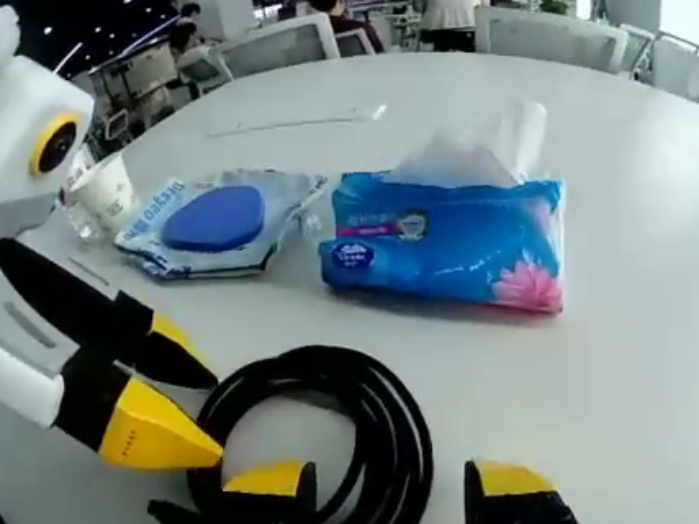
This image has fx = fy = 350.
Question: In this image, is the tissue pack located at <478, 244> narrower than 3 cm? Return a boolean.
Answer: False

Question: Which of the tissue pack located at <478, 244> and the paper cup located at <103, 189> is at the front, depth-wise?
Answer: It's the tissue pack.

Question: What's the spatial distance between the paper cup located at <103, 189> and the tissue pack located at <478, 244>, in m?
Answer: ~0.366 m

